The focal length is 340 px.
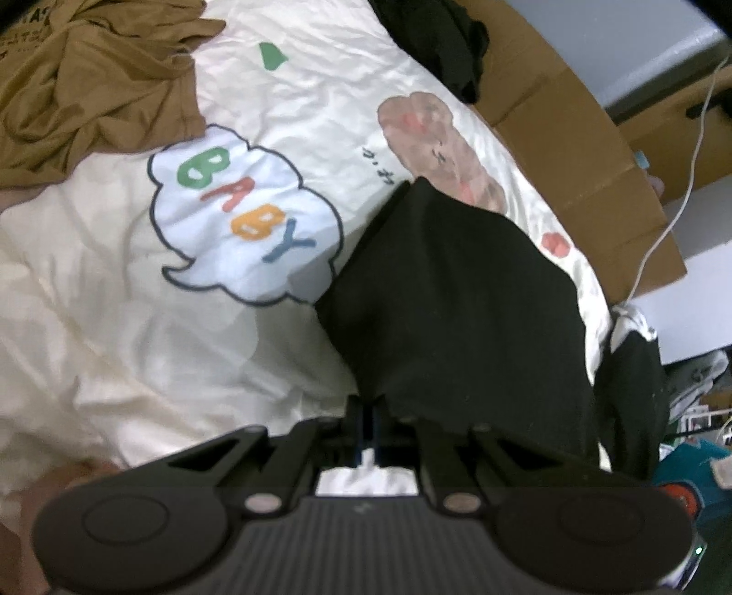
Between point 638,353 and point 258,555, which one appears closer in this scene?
point 258,555

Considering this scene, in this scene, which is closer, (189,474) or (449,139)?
(189,474)

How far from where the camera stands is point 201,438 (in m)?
0.170

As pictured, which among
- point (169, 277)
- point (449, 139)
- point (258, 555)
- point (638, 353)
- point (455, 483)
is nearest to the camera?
point (258, 555)

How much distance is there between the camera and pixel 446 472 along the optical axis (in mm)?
71

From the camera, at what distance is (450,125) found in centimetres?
41.0

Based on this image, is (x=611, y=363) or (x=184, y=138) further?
(x=611, y=363)

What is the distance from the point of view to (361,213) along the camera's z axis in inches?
11.18

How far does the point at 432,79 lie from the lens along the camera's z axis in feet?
1.411

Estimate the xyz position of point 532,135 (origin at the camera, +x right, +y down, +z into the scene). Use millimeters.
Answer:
(318, -354, 510)

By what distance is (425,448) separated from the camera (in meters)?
0.085

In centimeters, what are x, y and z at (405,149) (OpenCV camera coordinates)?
(4.7, -19.3, 34.1)

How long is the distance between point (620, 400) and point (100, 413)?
0.624 meters

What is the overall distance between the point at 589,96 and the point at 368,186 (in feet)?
1.570

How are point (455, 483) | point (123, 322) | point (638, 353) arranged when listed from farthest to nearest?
point (638, 353), point (123, 322), point (455, 483)

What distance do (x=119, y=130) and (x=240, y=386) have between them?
21.1 centimetres

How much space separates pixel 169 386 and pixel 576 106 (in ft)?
2.256

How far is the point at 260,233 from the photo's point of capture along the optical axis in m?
0.229

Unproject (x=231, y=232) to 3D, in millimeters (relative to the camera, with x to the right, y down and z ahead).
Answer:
(-91, -63, 217)

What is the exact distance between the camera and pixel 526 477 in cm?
6.5

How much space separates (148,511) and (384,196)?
305 mm

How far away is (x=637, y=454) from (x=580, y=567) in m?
0.587

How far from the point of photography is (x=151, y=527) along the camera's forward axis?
4.5 centimetres
